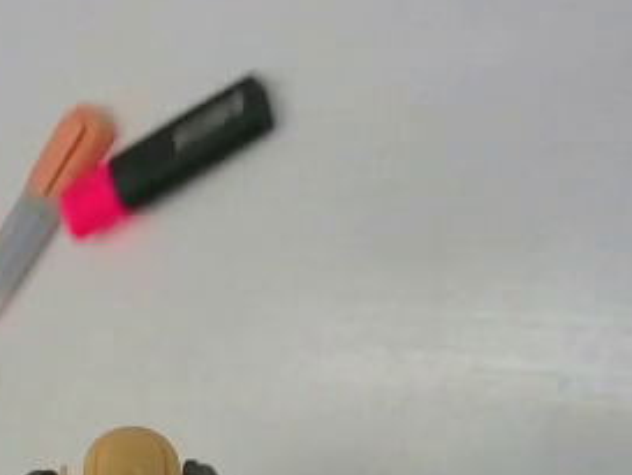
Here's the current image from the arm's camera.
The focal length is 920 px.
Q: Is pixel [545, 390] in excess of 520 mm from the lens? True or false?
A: false
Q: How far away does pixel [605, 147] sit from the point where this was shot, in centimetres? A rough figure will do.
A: The camera is 28 cm from pixel [605, 147].
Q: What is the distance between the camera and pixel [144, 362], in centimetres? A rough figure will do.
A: The depth is 37 cm.
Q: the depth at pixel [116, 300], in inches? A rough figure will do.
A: Maybe 15 in.
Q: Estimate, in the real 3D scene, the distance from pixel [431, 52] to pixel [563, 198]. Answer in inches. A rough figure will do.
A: My estimate is 3 in.
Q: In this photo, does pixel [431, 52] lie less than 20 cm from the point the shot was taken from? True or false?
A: false
